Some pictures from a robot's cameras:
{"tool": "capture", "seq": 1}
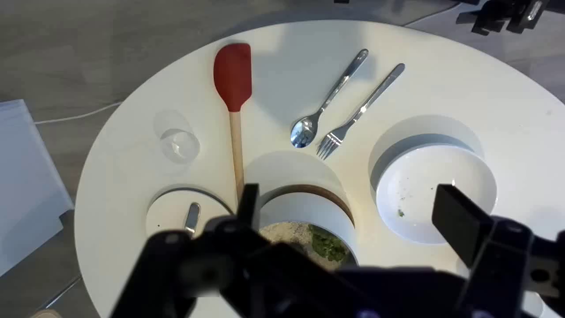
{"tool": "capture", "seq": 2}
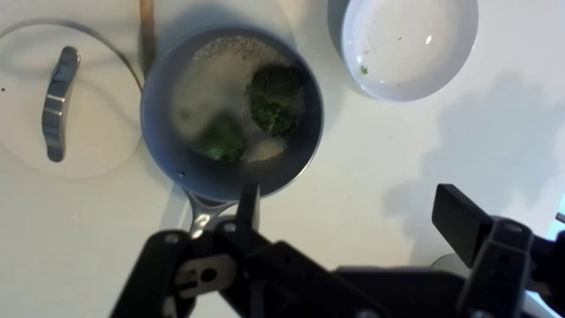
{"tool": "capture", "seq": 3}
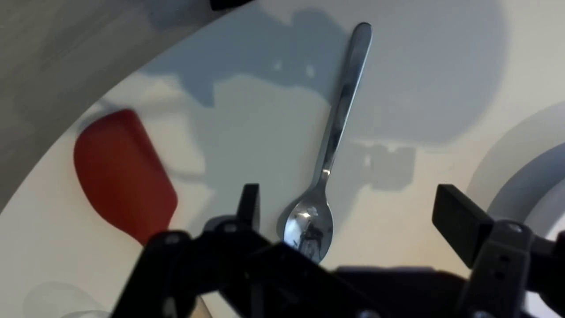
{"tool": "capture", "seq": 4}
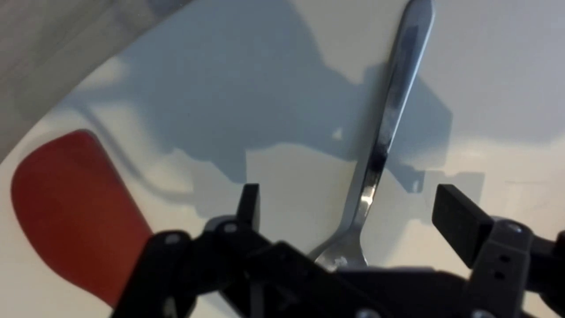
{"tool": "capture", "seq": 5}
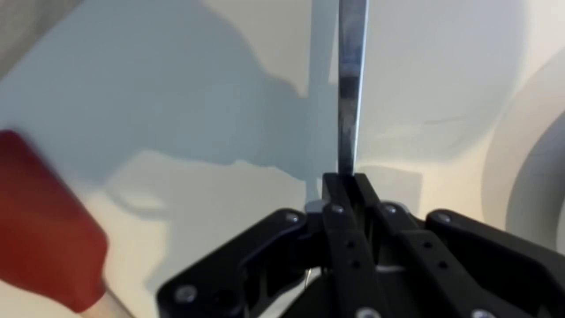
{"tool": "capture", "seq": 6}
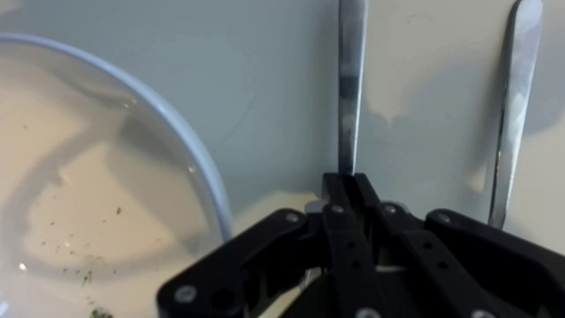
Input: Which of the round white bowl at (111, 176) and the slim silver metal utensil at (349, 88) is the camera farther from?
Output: the round white bowl
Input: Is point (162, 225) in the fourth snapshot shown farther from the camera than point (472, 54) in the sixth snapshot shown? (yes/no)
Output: yes
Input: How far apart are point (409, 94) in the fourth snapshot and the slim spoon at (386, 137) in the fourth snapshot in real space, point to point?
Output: 0.9 inches
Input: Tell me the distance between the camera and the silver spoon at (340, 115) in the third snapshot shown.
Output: 9.5 inches
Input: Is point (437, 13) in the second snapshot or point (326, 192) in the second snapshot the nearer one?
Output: point (437, 13) in the second snapshot
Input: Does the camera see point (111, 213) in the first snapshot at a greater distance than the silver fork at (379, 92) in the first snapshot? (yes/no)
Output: yes
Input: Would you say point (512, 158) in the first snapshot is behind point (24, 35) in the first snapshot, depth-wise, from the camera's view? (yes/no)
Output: no
